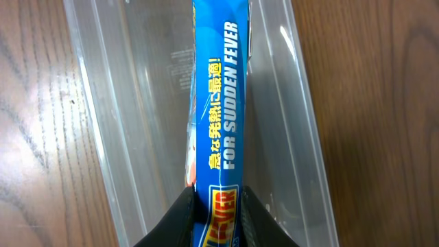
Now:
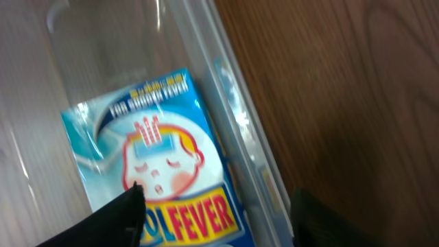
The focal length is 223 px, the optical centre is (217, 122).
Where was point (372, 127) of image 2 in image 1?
[385, 142]
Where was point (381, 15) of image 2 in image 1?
[423, 43]
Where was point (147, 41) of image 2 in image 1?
hidden
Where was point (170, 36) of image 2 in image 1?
hidden
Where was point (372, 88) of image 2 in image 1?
[395, 108]
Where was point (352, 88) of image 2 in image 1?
[377, 104]
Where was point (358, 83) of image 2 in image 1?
[383, 101]
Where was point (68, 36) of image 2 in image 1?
[143, 10]
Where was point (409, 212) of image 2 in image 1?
[398, 220]
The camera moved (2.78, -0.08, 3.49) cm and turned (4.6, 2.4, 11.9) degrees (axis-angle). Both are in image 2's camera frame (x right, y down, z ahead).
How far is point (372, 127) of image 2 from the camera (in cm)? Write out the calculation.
Match in image 1: (385, 142)
Lens distortion: small
Without the rotation = (385, 142) rotated by (-4.6, -2.4, -11.9) degrees = (374, 126)
Shift in x = 374 - 372 = 2 px, too small to triangulate
Estimated depth ≈ 23.0 cm
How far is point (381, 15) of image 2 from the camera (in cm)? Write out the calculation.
Match in image 1: (423, 43)
Lens distortion: small
Without the rotation = (423, 43) rotated by (-4.6, -2.4, -11.9) degrees = (383, 28)
Shift in y = 28 - 15 = 13 px
Pixels from centre = 28 - 122 = -94 px
Depth = (focal length · move down - pixels from centre · move ahead) / shift = (223 · (-0.08) - (-94) · 3.49) / 13 = (-17.84 - (-328.06)) / 13 = 310.22 / 13 = 23.9 cm
